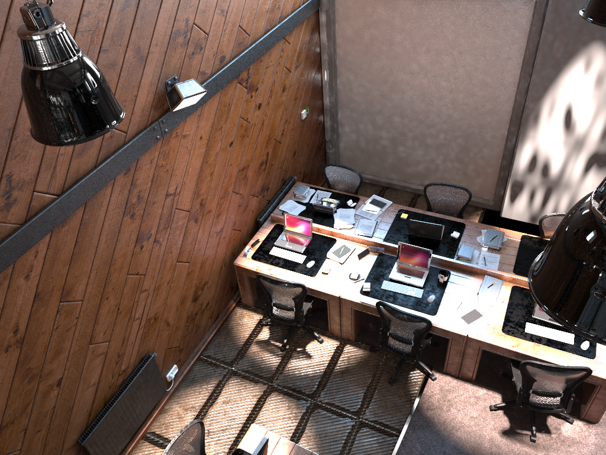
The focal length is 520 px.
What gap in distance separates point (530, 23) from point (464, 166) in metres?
2.15

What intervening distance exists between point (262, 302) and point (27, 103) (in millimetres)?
4623

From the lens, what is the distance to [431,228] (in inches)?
241

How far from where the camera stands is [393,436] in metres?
5.26

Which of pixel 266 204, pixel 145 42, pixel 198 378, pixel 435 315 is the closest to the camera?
pixel 145 42

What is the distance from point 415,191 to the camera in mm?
8142

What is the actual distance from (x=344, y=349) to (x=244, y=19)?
3.78m

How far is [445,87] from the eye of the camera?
6.92 m

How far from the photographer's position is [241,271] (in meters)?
6.25

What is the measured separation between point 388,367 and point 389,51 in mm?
4042

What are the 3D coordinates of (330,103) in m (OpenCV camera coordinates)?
(0.41, -1.84, 7.81)

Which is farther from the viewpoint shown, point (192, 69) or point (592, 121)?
point (592, 121)

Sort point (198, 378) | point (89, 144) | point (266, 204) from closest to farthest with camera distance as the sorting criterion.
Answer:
point (89, 144) → point (198, 378) → point (266, 204)

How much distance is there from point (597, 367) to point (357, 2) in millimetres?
5003

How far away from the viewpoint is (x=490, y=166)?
290 inches

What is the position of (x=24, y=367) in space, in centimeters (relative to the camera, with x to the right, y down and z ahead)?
(-207, 104, 389)

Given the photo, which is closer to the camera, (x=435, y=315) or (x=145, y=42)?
(x=145, y=42)

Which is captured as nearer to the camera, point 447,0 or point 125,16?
point 125,16

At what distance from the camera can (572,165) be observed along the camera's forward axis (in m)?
6.49

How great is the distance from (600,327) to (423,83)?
601cm

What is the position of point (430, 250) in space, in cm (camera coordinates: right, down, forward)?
(139, 25, 570)

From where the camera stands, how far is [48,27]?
2250 millimetres

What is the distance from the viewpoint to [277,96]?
21.2 feet
